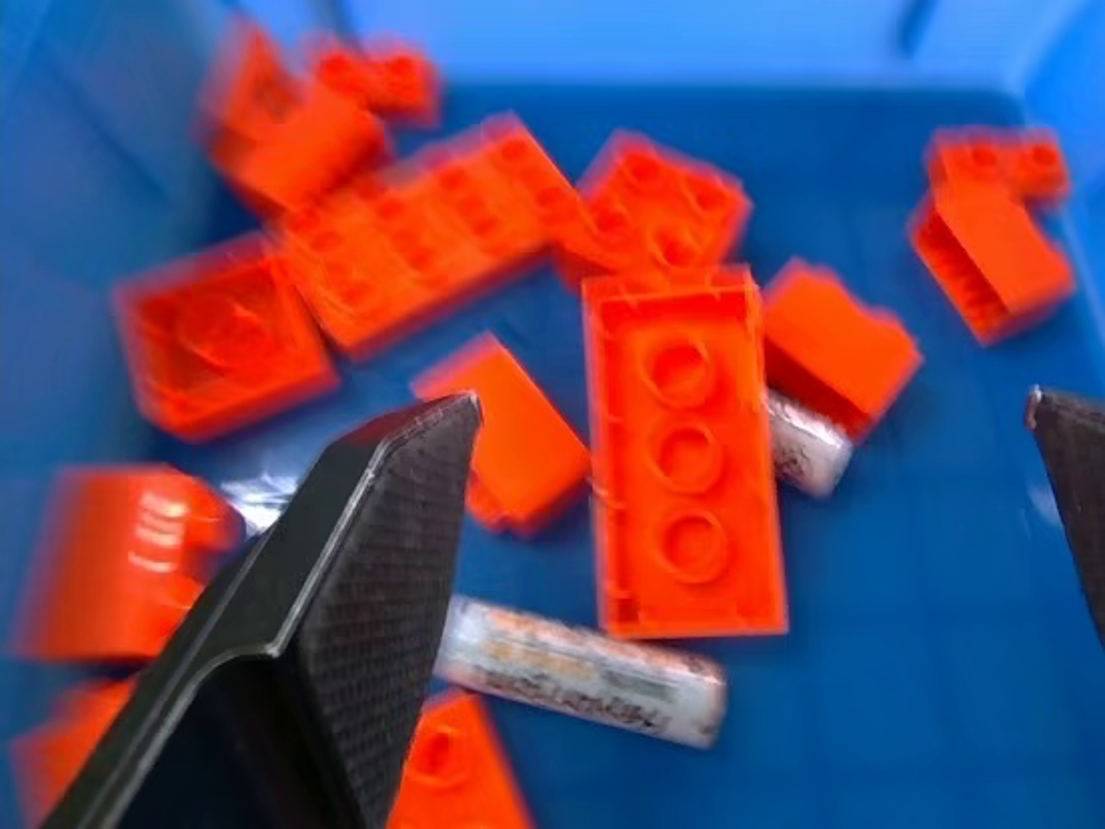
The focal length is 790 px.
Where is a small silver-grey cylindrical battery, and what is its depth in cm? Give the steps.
Pixel: (651, 689)
Edges: (573, 714), (594, 632)
Apparent size = √((594 − 573)² + (714 − 632)²) = 85 px
Physical size ≈ 1.4 cm
Distance = focal length × physical size ÷ apparent size = 790 × 1.4 ÷ 85 = 13.0 cm
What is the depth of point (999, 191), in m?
0.19
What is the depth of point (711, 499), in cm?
14.1
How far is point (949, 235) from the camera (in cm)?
18.7
